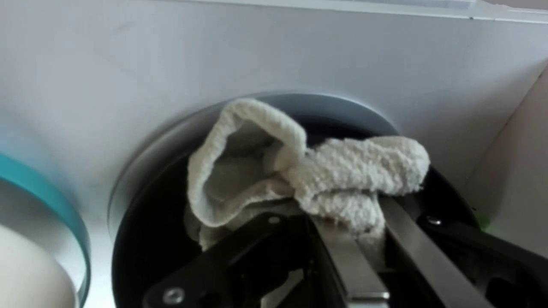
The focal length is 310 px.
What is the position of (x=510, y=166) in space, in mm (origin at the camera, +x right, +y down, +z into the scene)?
(128, 6, 171)

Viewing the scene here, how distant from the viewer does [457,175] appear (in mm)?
191

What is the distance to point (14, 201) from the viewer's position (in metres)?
0.129

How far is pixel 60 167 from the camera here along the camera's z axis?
0.133 metres

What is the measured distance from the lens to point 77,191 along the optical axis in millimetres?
142

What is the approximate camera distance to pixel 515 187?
17.1cm

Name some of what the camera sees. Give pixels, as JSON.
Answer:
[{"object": "black bowl", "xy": [145, 252]}, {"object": "white towel", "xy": [359, 168]}, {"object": "teal burner ring", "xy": [64, 205]}, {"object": "round sink", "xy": [137, 158]}]

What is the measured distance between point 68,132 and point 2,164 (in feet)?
0.087

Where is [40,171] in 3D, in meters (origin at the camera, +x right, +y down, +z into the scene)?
(-0.099, 0.006, 0.133)

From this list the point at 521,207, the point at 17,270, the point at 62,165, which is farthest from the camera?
the point at 521,207

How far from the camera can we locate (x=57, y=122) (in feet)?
0.396

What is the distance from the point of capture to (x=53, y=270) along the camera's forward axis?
11.9 centimetres

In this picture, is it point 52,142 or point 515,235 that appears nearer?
point 52,142

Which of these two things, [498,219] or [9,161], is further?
[498,219]

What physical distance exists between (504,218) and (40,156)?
0.764 ft

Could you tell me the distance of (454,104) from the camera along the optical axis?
0.499 ft

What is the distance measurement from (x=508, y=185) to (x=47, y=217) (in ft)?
0.759

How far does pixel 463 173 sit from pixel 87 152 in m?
0.202
